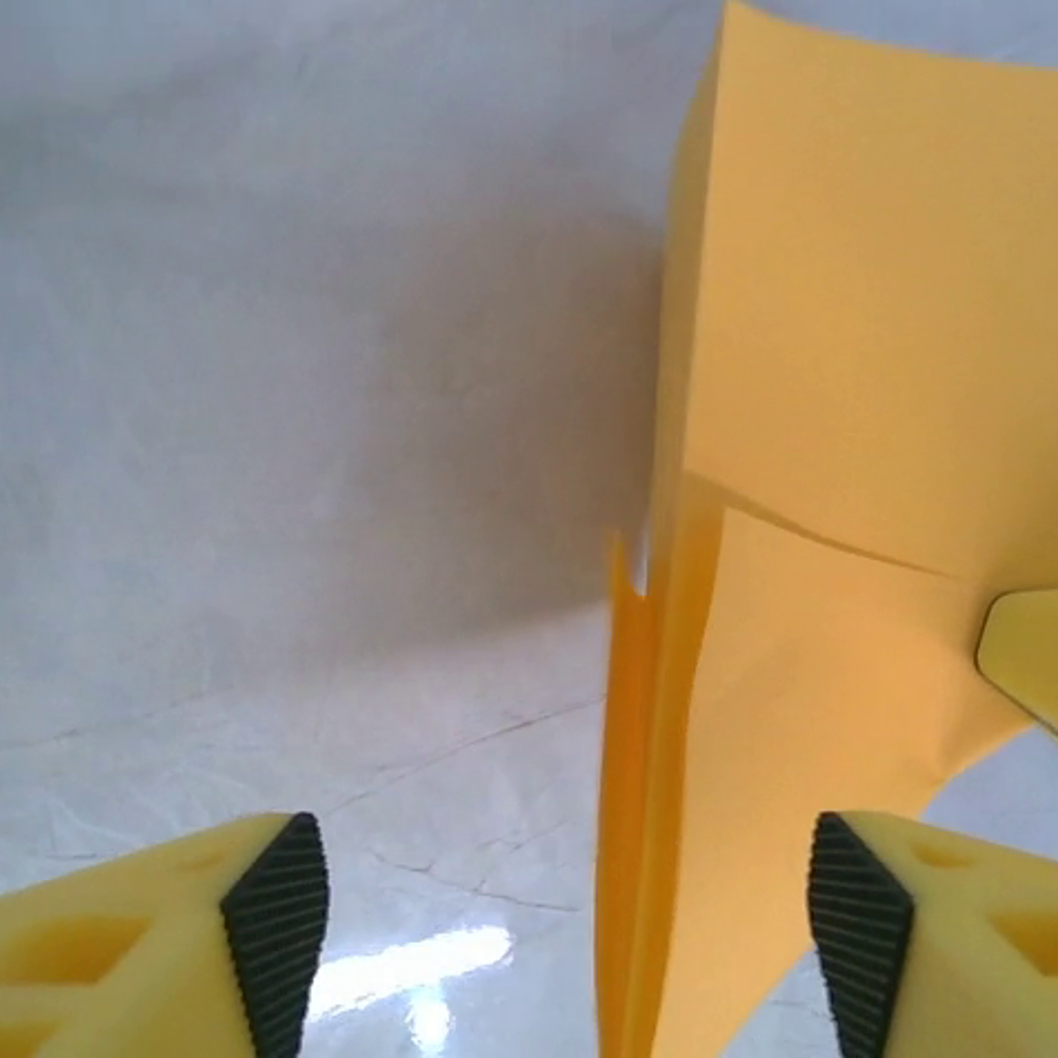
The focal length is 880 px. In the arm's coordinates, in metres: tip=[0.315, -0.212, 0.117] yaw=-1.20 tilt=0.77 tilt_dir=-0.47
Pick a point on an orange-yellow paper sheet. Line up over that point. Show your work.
Orange-yellow paper sheet: pixel (950, 270)
Going straight down, the gripper lands at: (266, 714)
Error right in the picture ≈ 0.086 m
Error up in the picture ≈ 0.081 m
Picture right, in the arm's axes = (cos(yaw), sin(yaw)) = (cos(-1.20), sin(-1.20)) = (0.362, -0.932)
Picture up, in the arm's axes = (-sin(yaw), cos(yaw)) = (0.932, 0.362)
Move = error right × picture right + error up × picture up = 0.086 × (0.362, -0.932) + 0.081 × (0.932, 0.362) = (0.107, -0.051) m
Target = tip + move = (0.315, -0.212) + (0.107, -0.051) = (0.422, -0.263) m
Distance to move = √(0.107² + (-0.051)²) = 0.119 m
Lined up already (within 0.02 m)? 0.119 ≥ 0.02, so no
